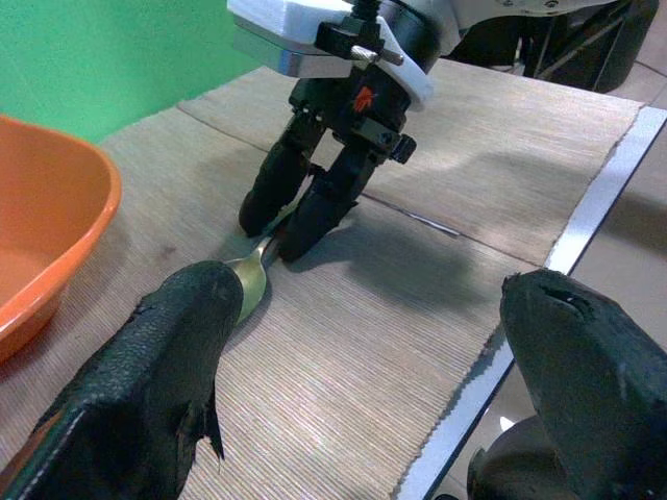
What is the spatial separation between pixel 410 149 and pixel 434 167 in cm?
7.3

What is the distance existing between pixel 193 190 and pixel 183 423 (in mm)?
246

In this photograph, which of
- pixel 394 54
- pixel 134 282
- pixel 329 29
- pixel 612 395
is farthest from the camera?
pixel 134 282

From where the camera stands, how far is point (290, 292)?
229 mm

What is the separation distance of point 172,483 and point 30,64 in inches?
12.91

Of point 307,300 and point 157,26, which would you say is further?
point 157,26

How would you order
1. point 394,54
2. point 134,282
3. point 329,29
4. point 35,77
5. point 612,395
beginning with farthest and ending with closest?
1. point 35,77
2. point 134,282
3. point 394,54
4. point 329,29
5. point 612,395

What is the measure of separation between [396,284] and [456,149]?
13.6 cm

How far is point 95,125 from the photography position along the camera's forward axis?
33.8cm

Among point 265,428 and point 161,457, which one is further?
point 265,428

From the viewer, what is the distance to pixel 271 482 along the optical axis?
0.543 ft

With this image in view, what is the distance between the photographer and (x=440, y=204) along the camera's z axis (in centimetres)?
27.1

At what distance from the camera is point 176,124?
0.36m

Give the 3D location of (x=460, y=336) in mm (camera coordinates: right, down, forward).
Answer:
(58, 42, 205)

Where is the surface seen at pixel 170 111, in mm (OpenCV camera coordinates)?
(-147, -121, 374)

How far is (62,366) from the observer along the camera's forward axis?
0.677ft

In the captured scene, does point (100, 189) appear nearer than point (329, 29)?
No

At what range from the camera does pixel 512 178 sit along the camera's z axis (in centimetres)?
28.6

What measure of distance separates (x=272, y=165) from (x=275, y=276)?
0.06 metres

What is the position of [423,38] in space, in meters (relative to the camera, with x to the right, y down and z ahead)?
(0.043, -0.107, 0.216)

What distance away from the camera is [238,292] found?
0.311 ft

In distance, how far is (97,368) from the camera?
0.06 meters

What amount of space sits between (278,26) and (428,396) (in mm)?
161
